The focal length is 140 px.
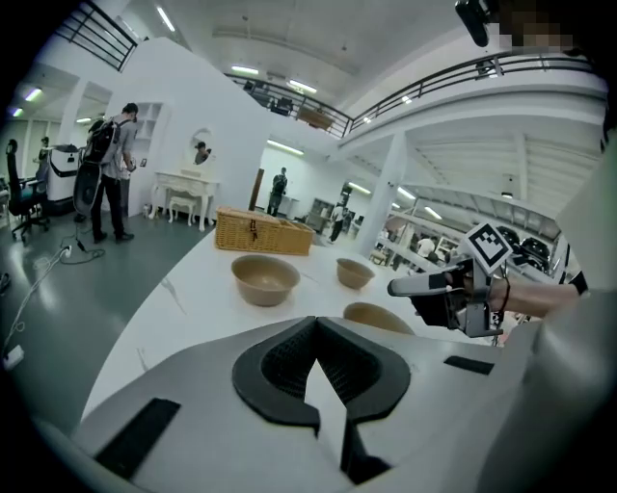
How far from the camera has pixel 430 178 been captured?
2.728m

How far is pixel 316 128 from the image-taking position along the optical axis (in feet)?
11.780

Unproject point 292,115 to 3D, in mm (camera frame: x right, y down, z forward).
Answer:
(-595, -3820, 3380)

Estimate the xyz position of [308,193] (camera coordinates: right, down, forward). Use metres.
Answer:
(-0.180, -1.910, 5.062)

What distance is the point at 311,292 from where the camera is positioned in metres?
0.308

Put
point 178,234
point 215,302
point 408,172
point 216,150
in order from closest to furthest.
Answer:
point 215,302
point 178,234
point 216,150
point 408,172

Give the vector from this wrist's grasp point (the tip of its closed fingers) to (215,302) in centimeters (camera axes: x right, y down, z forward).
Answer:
(-15.7, 3.3, 8.0)

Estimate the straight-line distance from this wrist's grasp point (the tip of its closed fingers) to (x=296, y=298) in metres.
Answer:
0.173

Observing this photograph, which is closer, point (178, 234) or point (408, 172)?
point (178, 234)

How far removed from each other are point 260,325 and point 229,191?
2637 mm

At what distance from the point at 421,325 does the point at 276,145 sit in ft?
17.834

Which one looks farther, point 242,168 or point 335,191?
point 335,191

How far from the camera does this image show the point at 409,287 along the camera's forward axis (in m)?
0.181

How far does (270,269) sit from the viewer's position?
0.932 ft

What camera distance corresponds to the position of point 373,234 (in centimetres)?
203.4

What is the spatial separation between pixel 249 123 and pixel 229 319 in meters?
2.929

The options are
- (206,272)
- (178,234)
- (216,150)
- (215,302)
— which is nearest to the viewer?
(215,302)

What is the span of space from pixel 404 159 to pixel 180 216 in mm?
3769

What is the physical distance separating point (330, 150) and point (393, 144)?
2.587 metres

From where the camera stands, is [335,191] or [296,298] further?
[335,191]

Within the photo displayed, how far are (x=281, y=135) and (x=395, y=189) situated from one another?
3764 millimetres

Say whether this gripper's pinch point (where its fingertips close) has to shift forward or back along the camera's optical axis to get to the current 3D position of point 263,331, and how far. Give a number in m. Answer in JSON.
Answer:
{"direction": "back", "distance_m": 0.027}

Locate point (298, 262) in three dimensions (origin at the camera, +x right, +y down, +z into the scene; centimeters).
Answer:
(-4.4, 4.9, 43.6)

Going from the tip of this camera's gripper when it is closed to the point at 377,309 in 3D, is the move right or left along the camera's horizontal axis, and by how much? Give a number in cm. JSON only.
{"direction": "right", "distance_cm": 10.3}

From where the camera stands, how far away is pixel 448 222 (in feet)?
14.160

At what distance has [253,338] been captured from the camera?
7.9cm

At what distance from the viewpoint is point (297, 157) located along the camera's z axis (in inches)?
178.24
